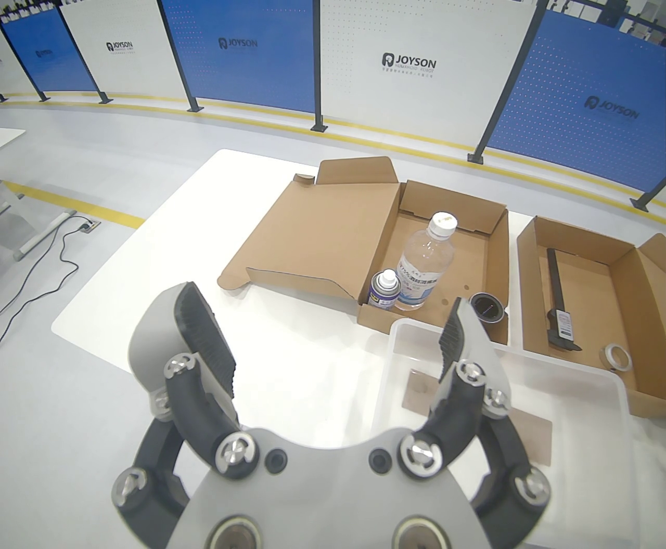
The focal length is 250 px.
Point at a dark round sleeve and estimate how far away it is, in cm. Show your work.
Pixel: (487, 309)
Edges: (479, 292), (497, 322)
Apparent size = √((497 - 479)² + (322 - 292)²) = 35 px
Physical size ≈ 4.9 cm
Distance from the camera = focal length × physical size / apparent size = 250 × 4.9 / 35 = 35.0 cm
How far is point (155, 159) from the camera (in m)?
2.100
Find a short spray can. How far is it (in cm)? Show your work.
Pixel: (384, 292)
Edges: (370, 283), (398, 293)
Apparent size = √((398 - 370)² + (293 - 283)²) = 30 px
Physical size ≈ 4.0 cm
Distance from the camera = focal length × physical size / apparent size = 250 × 4.0 / 30 = 33.3 cm
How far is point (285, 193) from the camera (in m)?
0.595
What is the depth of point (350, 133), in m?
2.302
